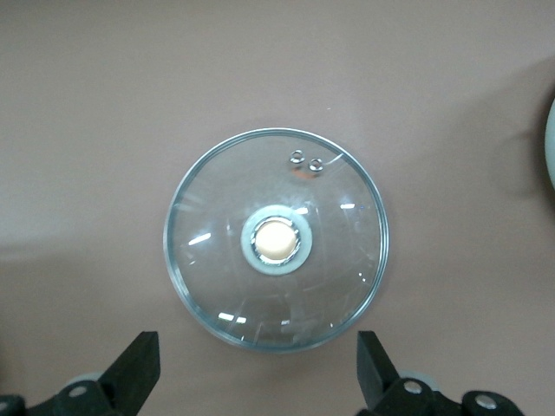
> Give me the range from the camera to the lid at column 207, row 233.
14.5 inches
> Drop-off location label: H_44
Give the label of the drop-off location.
The drop-off location's label is H_44.
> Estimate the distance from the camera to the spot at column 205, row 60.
14.7 inches
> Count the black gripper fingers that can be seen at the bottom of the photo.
Two gripper fingers.
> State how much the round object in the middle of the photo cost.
I can't tell what it cost from the photo.
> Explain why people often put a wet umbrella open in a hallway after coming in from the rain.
Leaving it open lets the fabric dry out so it doesn't go musty or mouldy.
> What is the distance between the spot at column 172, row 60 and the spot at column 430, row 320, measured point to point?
16.0 inches
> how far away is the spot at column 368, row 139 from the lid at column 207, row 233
8.1 inches
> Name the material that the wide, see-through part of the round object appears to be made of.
It appears to be made of clear glass.
